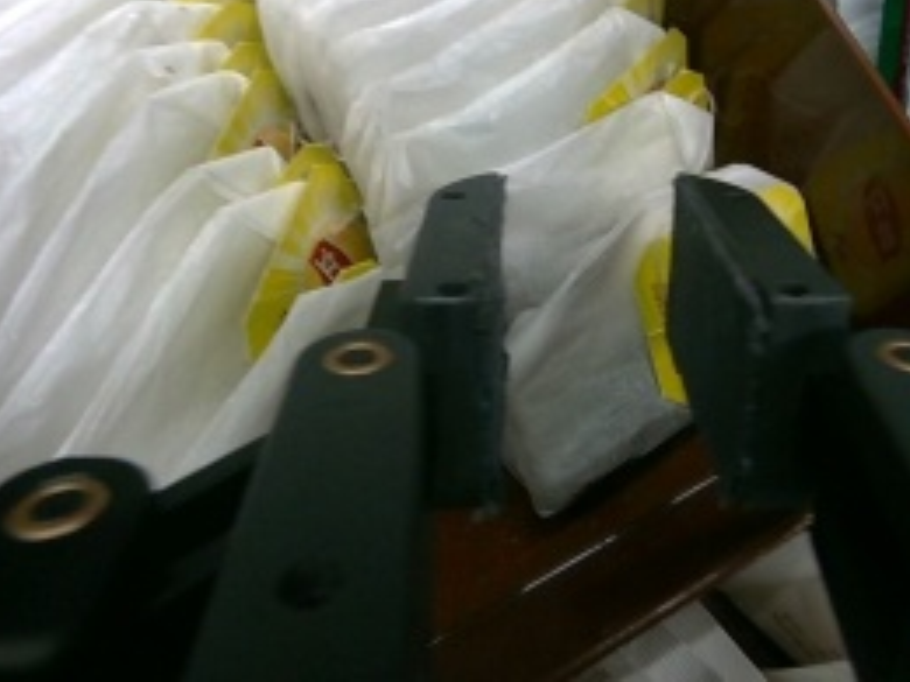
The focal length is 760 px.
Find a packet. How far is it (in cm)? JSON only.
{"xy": [54, 341], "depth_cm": 8.9}
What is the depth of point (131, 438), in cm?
9.0
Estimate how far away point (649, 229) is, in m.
0.11
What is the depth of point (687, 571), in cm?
7.9
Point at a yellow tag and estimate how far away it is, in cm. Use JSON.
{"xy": [663, 61], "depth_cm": 11.9}
